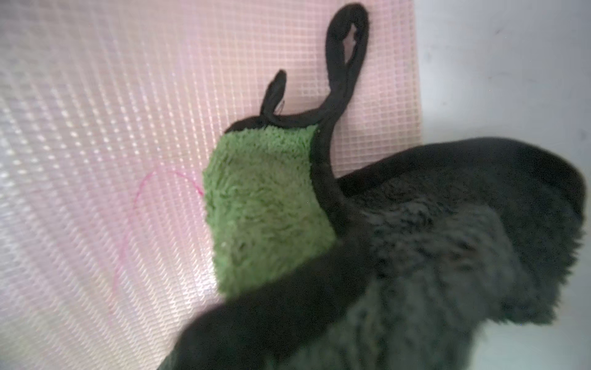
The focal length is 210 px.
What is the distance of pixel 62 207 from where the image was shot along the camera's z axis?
0.102 m

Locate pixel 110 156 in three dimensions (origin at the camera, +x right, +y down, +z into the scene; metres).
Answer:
(-0.088, -0.012, 0.099)

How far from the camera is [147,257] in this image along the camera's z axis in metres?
0.105

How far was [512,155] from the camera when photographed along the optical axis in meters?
0.092

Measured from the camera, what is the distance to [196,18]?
0.293 feet

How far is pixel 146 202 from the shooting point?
103 millimetres

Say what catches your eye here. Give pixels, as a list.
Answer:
- green-and-black cloth (271, 208)

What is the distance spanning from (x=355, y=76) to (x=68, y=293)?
0.178 metres

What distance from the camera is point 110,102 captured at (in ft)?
0.310

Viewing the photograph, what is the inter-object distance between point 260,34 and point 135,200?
0.317 feet

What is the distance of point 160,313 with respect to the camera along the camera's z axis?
10.9 cm

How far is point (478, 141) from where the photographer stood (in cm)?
9.3

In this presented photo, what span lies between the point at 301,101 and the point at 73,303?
6.06 inches

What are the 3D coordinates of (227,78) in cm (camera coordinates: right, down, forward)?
(-3.1, -4.5, 9.5)

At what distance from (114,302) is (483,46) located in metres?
0.217
